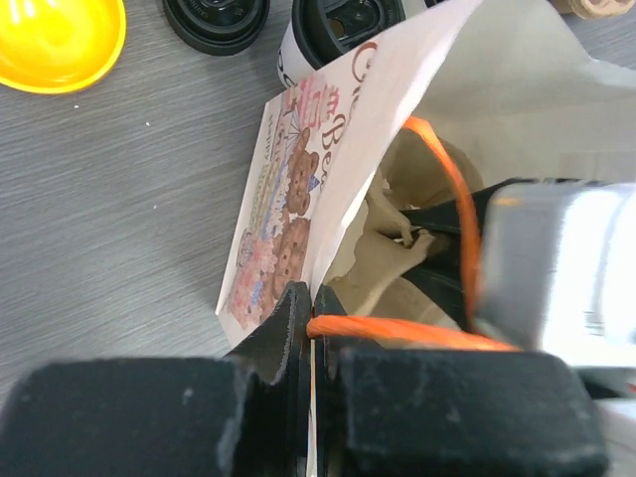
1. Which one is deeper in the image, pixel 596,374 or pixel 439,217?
Pixel 439,217
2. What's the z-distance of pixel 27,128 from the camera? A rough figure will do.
About 31 cm
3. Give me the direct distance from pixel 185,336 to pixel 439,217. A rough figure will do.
About 28 cm
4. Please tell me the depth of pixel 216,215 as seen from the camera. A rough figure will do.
About 37 cm
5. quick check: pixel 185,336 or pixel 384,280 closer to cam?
Pixel 384,280
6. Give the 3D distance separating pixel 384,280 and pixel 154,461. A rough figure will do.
About 19 cm
